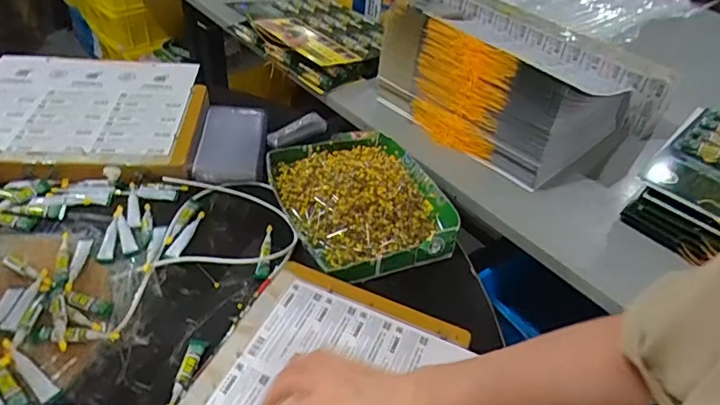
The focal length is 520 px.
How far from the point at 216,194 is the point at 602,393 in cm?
53.6

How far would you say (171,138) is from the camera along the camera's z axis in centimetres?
75.1

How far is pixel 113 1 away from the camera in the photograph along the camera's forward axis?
185.8 centimetres

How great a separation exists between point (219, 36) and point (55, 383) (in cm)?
96.2

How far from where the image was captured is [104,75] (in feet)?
2.905

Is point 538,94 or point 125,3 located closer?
point 538,94

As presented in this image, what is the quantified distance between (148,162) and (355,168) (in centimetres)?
29.0

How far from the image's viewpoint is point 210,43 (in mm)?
1302

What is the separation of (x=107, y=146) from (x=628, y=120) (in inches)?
37.96

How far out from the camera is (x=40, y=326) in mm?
542

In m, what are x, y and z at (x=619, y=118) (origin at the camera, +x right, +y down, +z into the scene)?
(0.520, -0.169, 1.039)

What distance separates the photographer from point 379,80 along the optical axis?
918mm

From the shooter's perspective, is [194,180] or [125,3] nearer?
[194,180]

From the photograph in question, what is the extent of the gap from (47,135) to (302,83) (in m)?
0.442

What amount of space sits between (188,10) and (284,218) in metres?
0.892

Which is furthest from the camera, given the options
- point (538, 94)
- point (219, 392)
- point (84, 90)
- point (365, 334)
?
point (84, 90)

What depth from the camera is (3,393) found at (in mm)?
487

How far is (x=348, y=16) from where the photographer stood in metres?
1.113

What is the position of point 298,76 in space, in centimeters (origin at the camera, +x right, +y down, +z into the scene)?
(-11.8, -24.4, 99.8)

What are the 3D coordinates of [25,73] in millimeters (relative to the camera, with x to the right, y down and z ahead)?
(-559, -215, 863)

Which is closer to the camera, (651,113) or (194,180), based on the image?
(194,180)

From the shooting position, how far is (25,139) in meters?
0.735

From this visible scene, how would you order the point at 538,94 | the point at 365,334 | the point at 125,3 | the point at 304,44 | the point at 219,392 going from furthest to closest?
the point at 125,3 > the point at 304,44 > the point at 538,94 > the point at 365,334 > the point at 219,392
